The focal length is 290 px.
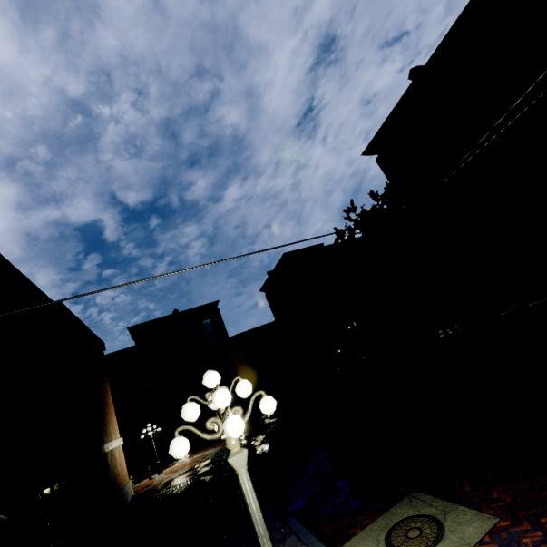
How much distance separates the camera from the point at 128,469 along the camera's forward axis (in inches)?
1113

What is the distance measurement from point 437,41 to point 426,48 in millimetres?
2612

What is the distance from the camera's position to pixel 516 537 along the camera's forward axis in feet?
14.4

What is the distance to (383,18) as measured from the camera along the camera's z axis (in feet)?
248

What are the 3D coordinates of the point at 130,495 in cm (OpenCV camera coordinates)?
(-891, 1381, 1789)

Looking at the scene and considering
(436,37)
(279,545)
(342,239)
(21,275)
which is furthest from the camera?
(436,37)

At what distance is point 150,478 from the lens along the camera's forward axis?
69.9ft

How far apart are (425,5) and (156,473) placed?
103280mm

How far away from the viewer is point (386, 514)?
6126 mm

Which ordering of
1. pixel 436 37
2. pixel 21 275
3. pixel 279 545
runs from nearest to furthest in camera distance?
1. pixel 279 545
2. pixel 21 275
3. pixel 436 37

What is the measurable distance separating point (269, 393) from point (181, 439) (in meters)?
35.3

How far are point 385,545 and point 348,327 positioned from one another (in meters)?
21.5

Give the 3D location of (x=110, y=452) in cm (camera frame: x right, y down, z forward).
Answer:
(-941, 1030, 1655)

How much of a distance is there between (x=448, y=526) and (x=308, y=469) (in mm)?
6287

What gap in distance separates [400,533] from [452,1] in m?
98.0

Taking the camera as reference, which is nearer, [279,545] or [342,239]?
[279,545]

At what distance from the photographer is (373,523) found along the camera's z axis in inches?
237

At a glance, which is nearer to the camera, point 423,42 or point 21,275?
point 21,275

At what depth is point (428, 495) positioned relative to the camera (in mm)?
6167

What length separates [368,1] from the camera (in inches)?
2955

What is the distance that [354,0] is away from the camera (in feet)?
251

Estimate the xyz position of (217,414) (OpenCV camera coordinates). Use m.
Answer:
(-0.88, 2.18, 4.48)
